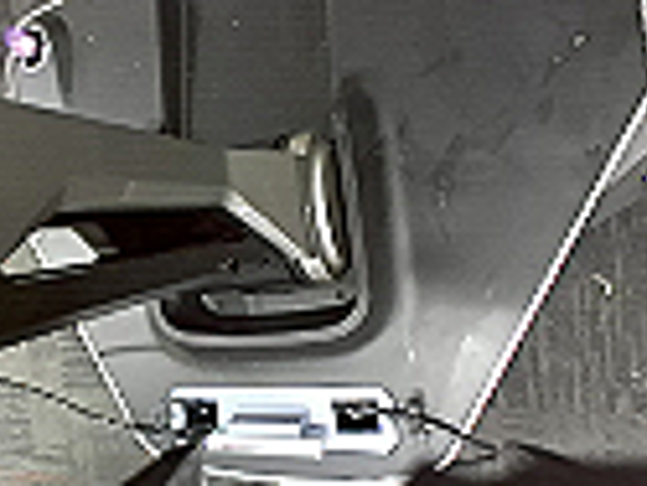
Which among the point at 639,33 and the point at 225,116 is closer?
the point at 639,33

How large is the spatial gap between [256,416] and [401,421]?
5.20 inches

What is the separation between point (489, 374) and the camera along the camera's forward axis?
373mm

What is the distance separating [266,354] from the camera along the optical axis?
0.423m

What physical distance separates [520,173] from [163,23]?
0.393 m

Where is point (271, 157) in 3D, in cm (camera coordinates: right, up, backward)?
(-3.7, 6.0, -31.6)

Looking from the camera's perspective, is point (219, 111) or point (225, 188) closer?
point (225, 188)

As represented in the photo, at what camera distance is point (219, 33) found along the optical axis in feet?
1.616

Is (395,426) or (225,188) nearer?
(225,188)

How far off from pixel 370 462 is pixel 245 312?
18.2 centimetres

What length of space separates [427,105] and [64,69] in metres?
0.418

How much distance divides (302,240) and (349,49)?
196mm

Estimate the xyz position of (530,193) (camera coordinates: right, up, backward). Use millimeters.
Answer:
(159, 38, -366)

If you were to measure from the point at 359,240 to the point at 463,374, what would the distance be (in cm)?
13.8

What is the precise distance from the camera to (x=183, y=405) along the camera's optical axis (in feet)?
1.465

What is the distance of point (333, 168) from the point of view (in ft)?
1.199

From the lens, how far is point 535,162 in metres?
0.366

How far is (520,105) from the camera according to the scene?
1.219 feet

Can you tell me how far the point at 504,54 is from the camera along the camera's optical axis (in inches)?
14.83

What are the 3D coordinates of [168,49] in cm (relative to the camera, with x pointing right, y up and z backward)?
(-17.0, 21.3, -48.3)

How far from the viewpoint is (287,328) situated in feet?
1.344
